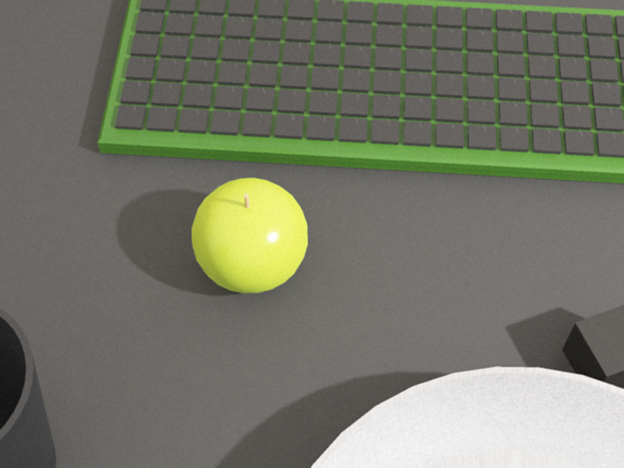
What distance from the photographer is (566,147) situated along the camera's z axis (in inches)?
23.85

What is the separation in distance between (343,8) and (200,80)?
0.109 m

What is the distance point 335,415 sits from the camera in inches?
21.08

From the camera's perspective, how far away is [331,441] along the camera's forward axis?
52.8 cm

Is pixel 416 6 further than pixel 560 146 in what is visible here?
Yes

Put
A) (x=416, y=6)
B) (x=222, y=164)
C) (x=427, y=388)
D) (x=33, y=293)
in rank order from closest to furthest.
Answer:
(x=427, y=388) < (x=33, y=293) < (x=222, y=164) < (x=416, y=6)

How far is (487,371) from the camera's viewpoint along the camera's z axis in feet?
1.640

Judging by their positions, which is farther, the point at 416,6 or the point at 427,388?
the point at 416,6

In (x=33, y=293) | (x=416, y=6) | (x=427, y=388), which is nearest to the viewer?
(x=427, y=388)

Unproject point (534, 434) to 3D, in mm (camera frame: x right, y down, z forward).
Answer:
(111, 100, 516)

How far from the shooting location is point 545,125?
0.615 metres

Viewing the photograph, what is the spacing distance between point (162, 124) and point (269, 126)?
0.063m

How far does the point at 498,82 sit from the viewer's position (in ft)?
2.086

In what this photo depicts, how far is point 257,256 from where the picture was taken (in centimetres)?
53.1

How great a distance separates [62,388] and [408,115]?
0.830 ft

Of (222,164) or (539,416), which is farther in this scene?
(222,164)

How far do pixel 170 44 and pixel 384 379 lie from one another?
254 millimetres

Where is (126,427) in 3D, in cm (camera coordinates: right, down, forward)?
(-9.5, 9.9, 53.1)

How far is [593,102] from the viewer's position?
62.7 centimetres

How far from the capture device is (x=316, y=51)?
644 mm

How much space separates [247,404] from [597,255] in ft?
0.707

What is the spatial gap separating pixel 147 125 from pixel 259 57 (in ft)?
0.275

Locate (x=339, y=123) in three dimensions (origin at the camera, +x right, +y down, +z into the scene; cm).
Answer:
(1.7, -6.6, 61.8)
